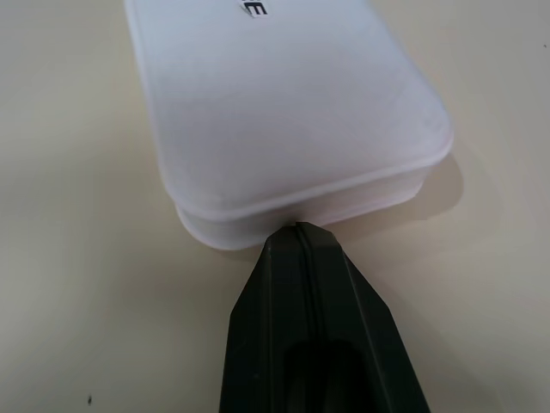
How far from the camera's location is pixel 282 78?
0.098 m

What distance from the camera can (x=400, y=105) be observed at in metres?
0.093

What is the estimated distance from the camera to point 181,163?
82 mm

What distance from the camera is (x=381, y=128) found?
0.294ft

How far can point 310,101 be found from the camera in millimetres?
94

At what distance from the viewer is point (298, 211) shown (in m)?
0.086

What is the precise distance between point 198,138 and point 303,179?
29mm

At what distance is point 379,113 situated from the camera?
3.60 inches

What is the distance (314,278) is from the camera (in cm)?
6.5

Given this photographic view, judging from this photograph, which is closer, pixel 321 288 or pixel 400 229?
pixel 321 288

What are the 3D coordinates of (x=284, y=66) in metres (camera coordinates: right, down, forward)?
(0.004, -0.041, 0.100)

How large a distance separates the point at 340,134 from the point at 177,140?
42 millimetres

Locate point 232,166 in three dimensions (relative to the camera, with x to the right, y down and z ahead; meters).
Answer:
(-0.009, -0.010, 0.083)

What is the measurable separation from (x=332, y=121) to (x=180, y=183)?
43 millimetres

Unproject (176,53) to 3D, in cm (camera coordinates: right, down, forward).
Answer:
(-2.8, -4.5, 9.9)

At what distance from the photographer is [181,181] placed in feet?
0.263

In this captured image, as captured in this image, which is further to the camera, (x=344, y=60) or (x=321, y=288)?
(x=344, y=60)

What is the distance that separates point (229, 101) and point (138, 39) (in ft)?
0.126

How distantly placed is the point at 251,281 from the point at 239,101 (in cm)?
5.1
